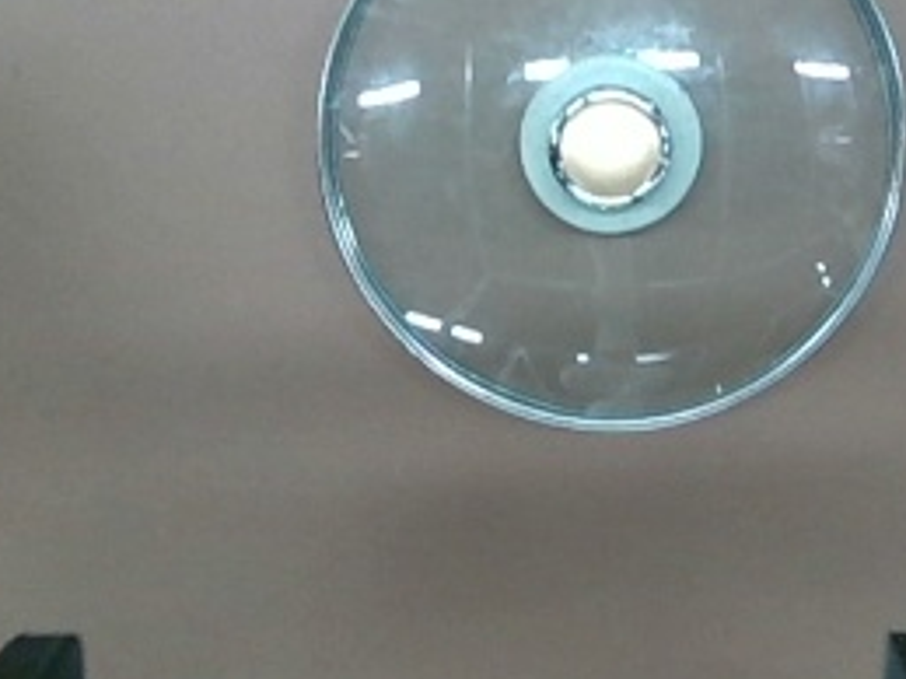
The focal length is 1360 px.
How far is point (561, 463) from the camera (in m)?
0.567
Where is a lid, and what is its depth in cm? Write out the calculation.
Position in the image: (613, 92)
Opposite edges: (325, 122), (905, 149)
Span in pixels = sqrt((905 - 325)^2 + (149 - 122)^2) = 581 px
Actual span ≈ 23.6 cm
Distance from the camera = focal length * actual span / span in pixels = 1360 * 23.6 / 581 = 55.2 cm
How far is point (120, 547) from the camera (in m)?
0.574
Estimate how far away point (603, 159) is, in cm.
50.1
